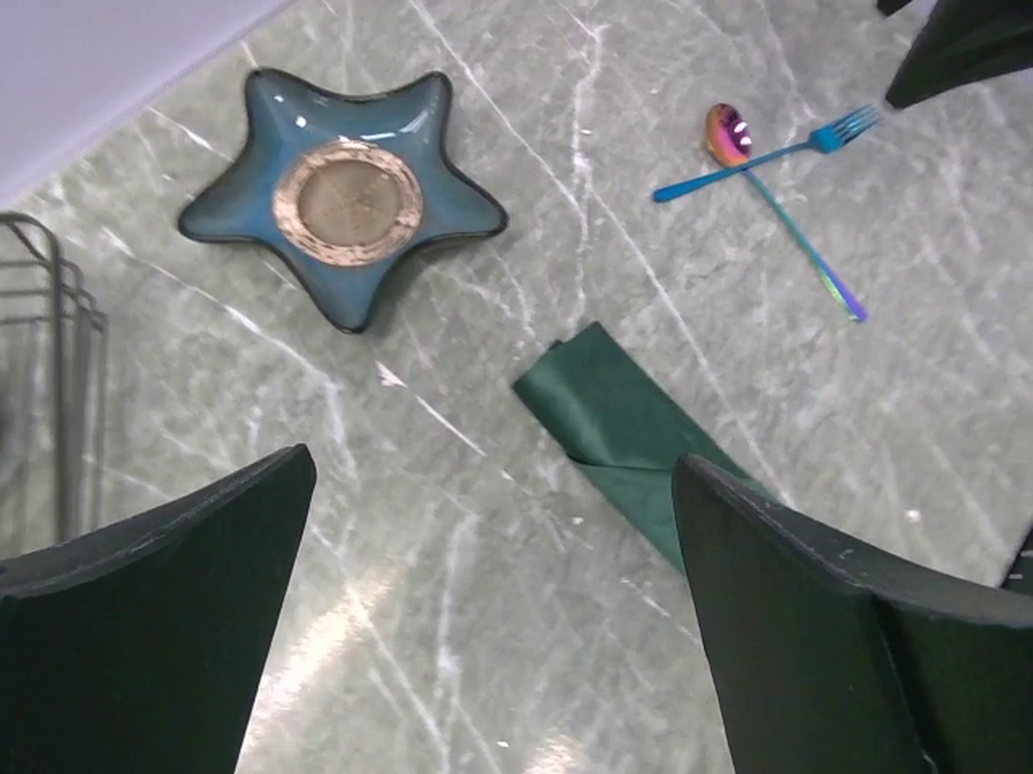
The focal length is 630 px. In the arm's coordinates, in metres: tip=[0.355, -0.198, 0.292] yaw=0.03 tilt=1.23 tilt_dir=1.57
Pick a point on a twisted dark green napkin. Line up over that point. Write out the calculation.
Twisted dark green napkin: pixel (615, 423)
Spot straight below the gripper: (469, 560)
Offset right in the picture: about 0.094 m
Offset up in the picture: about 0.088 m
Picture right, in the arm's axes = (cos(yaw), sin(yaw)) = (cos(0.03), sin(0.03)) = (1.000, 0.030)
Picture up, in the arm's axes = (-sin(yaw), cos(yaw)) = (-0.030, 1.000)
Move = offset right * picture right + offset up * picture up = 0.094 * (1.000, 0.030) + 0.088 * (-0.030, 1.000) = (0.091, 0.091) m
Target = tip + move = (0.355, -0.198) + (0.091, 0.091) = (0.446, -0.107) m
Distance to move = sqrt(0.091^2 + 0.091^2) = 0.129 m
Already lined up (within 0.02 m)? 0.129 >= 0.02, so no
